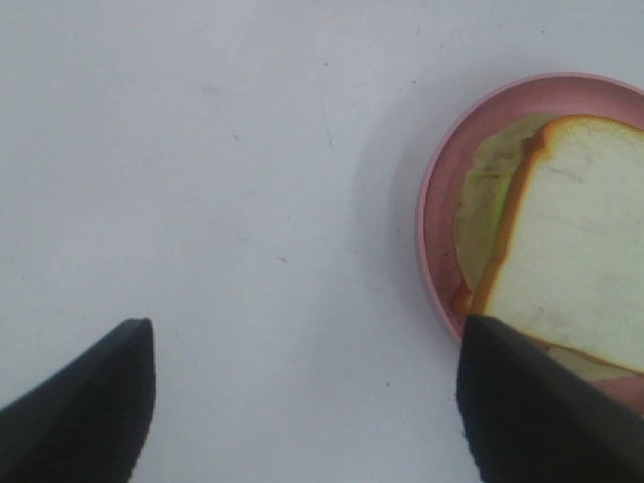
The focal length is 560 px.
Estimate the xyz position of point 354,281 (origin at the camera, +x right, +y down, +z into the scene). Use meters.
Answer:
(0.020, 0.025, 0.348)

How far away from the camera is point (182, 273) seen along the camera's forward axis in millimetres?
333

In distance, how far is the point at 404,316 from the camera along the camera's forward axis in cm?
35.0

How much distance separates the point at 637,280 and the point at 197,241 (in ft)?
0.824

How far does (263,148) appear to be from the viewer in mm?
350

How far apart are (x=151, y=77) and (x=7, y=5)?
0.326 feet

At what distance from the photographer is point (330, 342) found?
13.43 inches

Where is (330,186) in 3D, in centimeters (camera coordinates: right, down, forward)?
(0.6, -3.5, 35.3)

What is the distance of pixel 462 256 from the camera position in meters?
0.340

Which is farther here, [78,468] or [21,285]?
[21,285]

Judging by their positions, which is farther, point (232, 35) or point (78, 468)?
point (232, 35)

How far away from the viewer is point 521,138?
1.127ft

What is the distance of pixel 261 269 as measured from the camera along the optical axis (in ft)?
1.117

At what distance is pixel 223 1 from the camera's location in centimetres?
35.8

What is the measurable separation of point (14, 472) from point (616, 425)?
7.7 centimetres

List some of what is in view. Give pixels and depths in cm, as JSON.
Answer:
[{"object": "pink plate", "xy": [437, 205], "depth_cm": 34.9}]

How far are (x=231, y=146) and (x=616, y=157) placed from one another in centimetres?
22.6

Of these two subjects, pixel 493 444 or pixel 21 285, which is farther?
pixel 21 285
